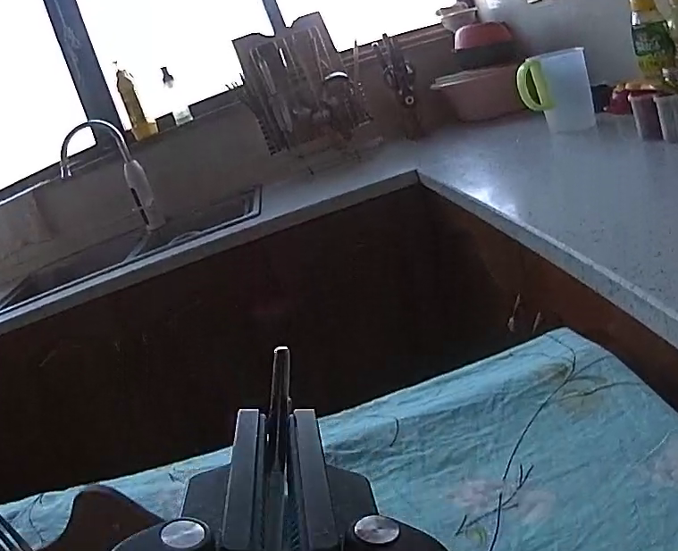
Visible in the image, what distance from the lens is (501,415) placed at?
1.386 ft

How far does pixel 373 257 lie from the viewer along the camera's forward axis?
117.6 centimetres

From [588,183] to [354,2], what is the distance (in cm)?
126.7

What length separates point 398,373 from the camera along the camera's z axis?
50.02 inches

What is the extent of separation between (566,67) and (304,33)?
711mm

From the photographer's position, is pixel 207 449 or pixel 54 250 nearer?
pixel 207 449

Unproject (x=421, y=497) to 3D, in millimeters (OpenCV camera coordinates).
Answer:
(62, 159, 372)

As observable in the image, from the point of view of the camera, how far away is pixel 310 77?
139.4cm

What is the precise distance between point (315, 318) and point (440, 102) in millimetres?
730

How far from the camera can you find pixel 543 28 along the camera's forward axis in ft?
4.445

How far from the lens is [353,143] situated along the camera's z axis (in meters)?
1.489

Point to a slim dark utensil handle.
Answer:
(280, 376)

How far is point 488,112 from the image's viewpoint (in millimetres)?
1388

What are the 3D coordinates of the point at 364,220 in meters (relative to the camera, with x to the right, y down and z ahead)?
(0.055, -0.115, 1.148)

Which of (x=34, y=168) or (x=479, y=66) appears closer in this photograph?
(x=479, y=66)

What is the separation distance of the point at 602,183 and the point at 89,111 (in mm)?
1606

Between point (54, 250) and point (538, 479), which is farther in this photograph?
point (54, 250)

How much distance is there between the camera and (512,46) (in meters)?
1.400
